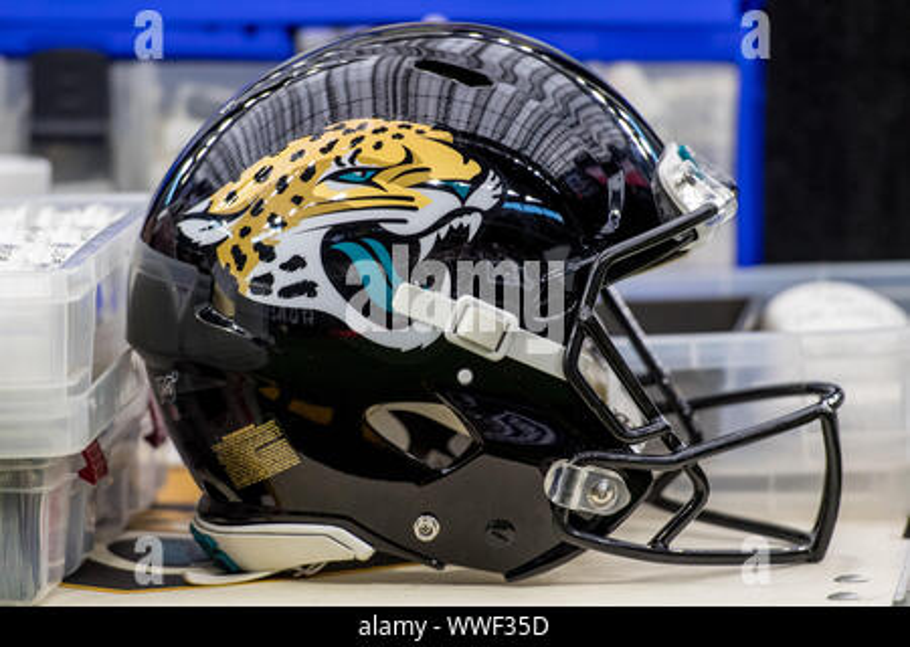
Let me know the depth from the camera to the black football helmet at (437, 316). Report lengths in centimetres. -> 101.9
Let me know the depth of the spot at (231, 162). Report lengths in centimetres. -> 105.1
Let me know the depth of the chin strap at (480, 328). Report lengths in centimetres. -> 101.7
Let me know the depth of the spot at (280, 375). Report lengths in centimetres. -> 103.2
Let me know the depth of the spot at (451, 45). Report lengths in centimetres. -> 107.6
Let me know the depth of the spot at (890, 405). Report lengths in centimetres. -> 119.2
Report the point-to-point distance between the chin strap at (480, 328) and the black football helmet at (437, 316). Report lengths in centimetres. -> 2.1
